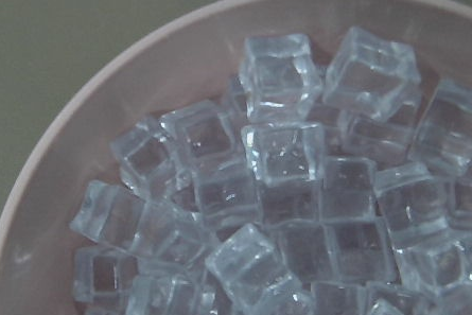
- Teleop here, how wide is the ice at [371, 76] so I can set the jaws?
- About 2.9 cm across.
